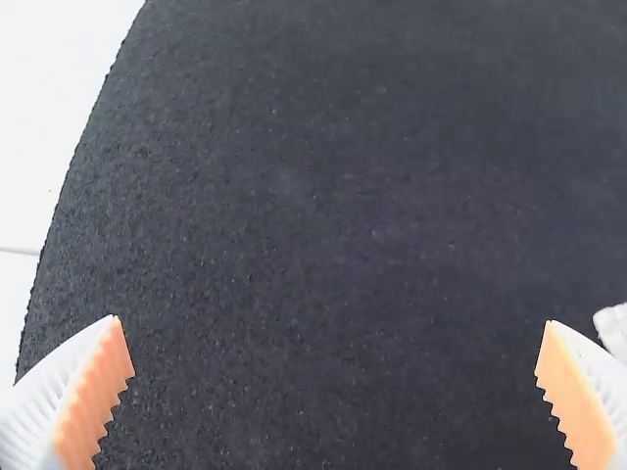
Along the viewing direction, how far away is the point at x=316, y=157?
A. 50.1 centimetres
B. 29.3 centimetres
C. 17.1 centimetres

B

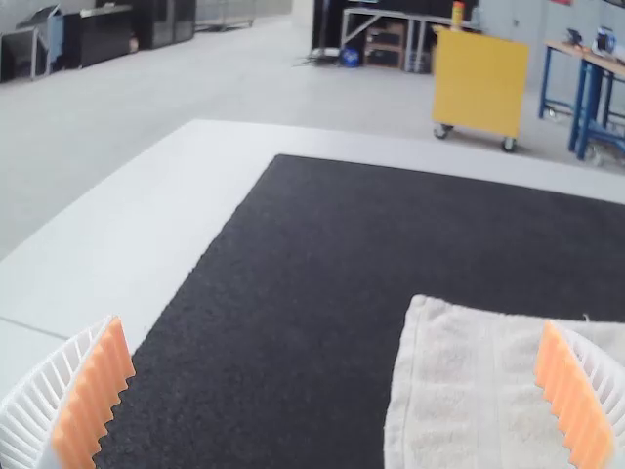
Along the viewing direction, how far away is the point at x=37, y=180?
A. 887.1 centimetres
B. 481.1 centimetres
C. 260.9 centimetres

C

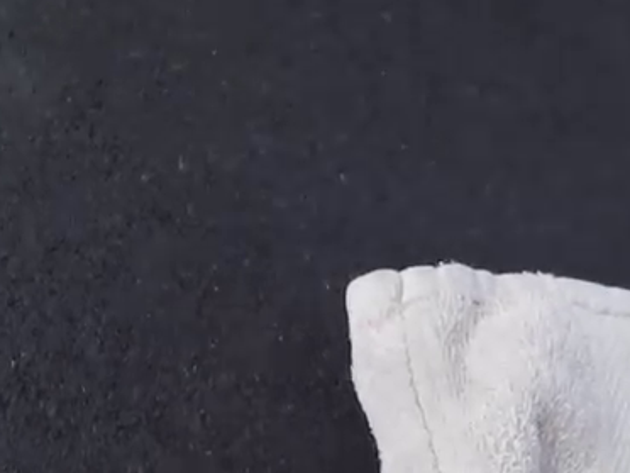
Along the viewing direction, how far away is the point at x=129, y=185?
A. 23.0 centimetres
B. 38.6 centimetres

A

